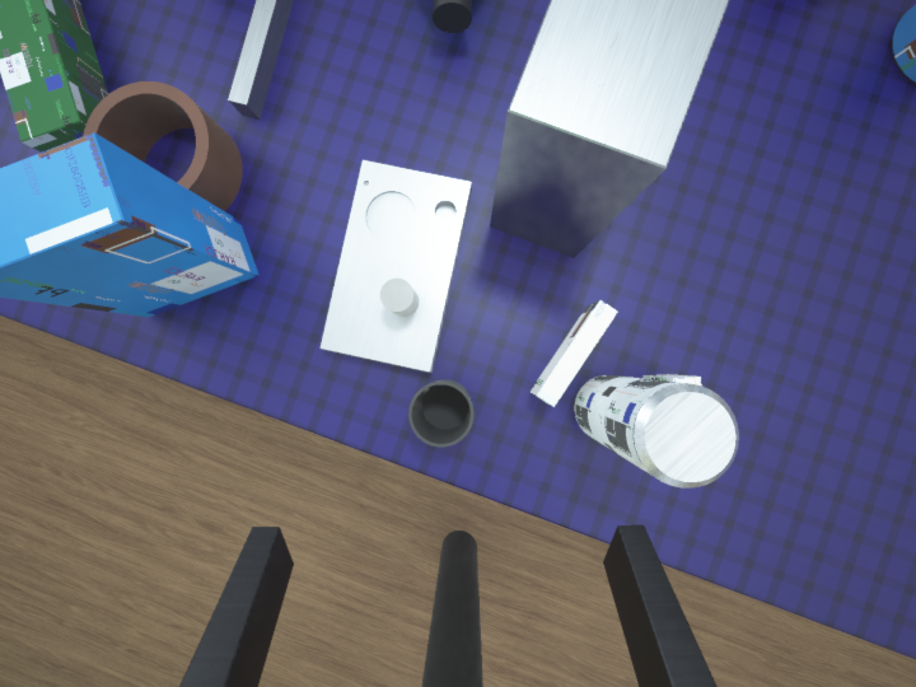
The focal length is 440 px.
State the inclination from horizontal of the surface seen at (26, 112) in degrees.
About 0°.

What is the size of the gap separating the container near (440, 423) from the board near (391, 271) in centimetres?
About 0.8 cm.

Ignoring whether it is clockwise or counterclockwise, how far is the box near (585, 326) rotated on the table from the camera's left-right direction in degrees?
About 56°.

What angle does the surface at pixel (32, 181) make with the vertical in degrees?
About 90°.

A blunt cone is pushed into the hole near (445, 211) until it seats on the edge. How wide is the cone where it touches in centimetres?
About 1.8 cm.

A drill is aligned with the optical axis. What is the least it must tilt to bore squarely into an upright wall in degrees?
About 87°.

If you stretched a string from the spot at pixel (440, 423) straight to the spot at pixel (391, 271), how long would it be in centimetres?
About 12.7 cm.

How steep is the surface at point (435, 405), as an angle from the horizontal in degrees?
About 0°.

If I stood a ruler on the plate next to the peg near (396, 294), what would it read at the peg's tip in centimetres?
About 3.5 cm.

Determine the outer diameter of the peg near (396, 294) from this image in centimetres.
About 2.4 cm.

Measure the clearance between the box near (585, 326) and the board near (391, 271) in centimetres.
About 8.1 cm.

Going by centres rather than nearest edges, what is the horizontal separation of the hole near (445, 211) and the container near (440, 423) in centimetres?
About 15.4 cm.

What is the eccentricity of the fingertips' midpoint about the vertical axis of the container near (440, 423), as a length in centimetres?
About 1.8 cm.

